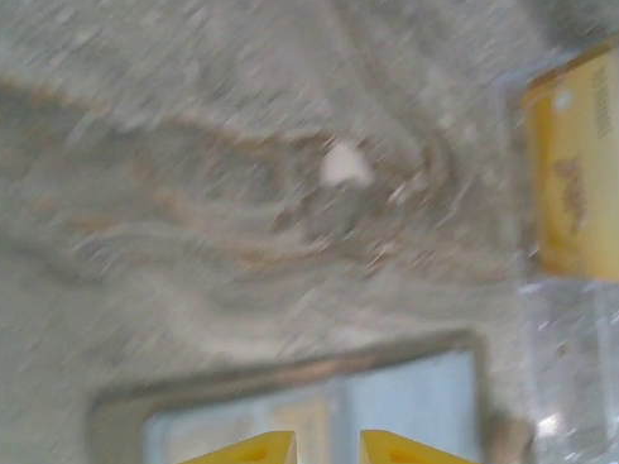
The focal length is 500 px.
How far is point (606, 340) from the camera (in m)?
0.268
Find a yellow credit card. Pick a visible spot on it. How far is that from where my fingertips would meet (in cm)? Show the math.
Where the fingertips would meet: at (327, 457), depth ≈ 9.3 cm
Yellow credit card: at (580, 163), depth ≈ 20.2 cm
Ahead = object depth − fingertip depth = 20.2 − 9.3 = 10.9 cm
Right of the fingertips ≈ 10.5 cm
Down from the fingertips ≈ -7.9 cm
Distance = √(ahead² + right² + down²) = √(10.9² + 10.5² + (-7.9)²) = 17.1 cm
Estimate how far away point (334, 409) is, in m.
0.185
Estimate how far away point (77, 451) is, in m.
0.147
